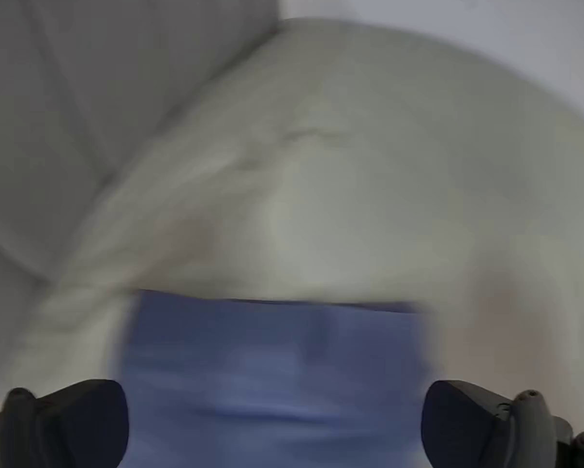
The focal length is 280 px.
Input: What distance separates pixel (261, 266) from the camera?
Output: 10.5 in.
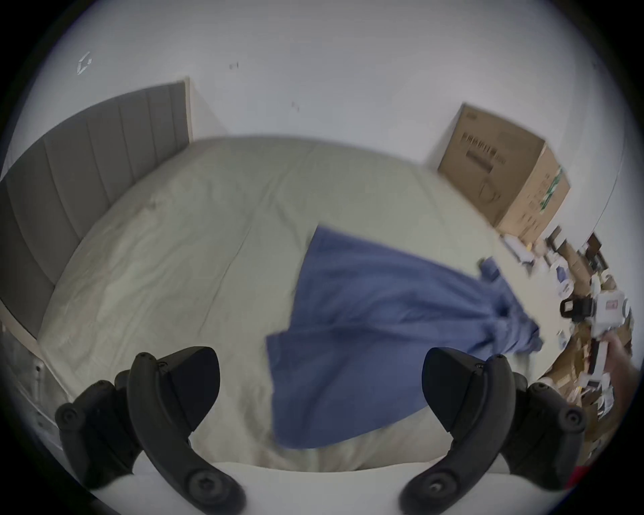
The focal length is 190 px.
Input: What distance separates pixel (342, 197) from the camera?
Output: 18.8 in.
